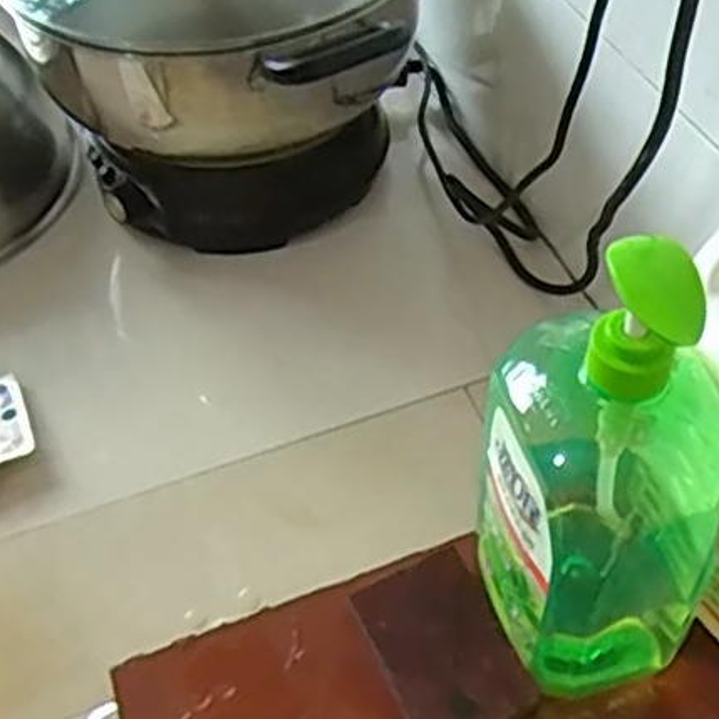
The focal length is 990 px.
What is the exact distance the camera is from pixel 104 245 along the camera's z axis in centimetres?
93.6

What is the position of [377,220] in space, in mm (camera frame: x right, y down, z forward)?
(17, -126, 893)

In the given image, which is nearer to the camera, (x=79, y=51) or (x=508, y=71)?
(x=79, y=51)

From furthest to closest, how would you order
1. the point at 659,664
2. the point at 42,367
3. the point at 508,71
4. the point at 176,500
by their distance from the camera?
the point at 42,367
the point at 508,71
the point at 176,500
the point at 659,664

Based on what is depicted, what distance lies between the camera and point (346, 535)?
0.686 m

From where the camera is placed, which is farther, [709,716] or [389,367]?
[389,367]

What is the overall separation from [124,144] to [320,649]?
17.77 inches

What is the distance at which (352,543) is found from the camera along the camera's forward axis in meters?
0.683

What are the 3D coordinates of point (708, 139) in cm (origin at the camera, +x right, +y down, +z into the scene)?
(20.3, -12.8, 56.8)

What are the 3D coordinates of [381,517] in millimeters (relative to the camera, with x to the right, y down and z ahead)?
(15, 109, 693)

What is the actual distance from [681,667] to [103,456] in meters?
0.417

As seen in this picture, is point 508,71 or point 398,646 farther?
point 508,71

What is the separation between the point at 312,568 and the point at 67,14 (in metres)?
0.483

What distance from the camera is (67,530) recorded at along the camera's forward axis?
0.677 metres

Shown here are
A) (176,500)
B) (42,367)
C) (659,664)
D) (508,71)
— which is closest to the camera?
(659,664)

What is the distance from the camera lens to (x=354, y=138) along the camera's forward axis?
871 millimetres

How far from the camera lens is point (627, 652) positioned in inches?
21.86

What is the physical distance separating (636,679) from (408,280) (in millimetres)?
439

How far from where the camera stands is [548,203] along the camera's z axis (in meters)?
0.904

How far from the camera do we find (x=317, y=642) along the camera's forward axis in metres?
0.599

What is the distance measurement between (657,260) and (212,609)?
0.395 meters

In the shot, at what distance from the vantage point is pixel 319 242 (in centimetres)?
88.5

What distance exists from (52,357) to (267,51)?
1.481 feet
